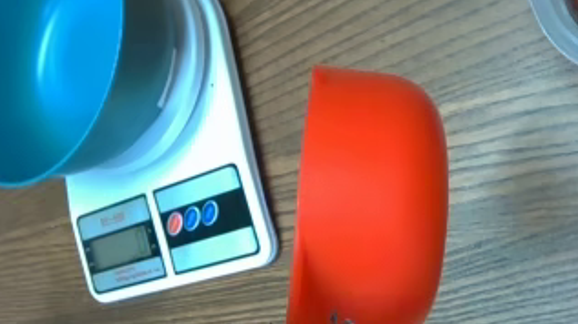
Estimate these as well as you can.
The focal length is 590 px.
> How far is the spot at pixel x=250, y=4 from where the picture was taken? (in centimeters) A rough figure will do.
38 cm.
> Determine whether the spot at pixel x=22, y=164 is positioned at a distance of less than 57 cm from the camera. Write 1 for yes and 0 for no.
1
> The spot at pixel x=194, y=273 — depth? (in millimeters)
371 mm.
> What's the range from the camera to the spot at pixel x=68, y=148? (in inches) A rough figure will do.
15 in.
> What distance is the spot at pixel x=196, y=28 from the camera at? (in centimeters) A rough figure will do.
35 cm.
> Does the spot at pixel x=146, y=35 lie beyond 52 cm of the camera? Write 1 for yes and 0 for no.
0
